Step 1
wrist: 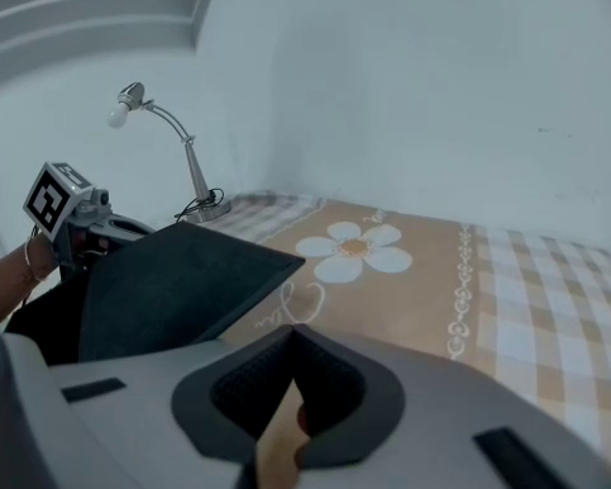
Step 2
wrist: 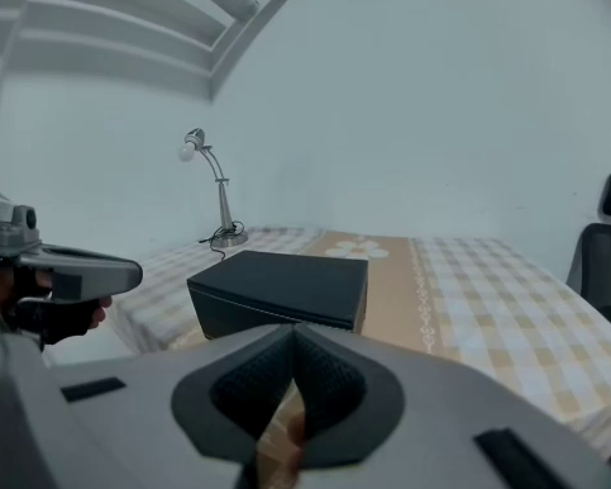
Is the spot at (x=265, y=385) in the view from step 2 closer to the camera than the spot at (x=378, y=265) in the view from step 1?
yes
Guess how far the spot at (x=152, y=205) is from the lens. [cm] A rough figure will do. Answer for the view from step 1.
61
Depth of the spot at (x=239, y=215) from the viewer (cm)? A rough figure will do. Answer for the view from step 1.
51
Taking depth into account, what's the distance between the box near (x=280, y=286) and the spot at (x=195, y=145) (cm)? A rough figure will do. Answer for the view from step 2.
51
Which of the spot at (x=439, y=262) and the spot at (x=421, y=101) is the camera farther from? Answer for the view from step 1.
spot at (x=421, y=101)
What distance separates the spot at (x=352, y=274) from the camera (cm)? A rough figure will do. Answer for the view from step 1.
24
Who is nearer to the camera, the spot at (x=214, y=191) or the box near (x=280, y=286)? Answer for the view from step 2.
box near (x=280, y=286)
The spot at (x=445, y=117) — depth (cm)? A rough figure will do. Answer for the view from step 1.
25
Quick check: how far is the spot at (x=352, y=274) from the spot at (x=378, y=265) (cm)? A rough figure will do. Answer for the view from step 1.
4
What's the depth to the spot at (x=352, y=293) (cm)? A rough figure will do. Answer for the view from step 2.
18
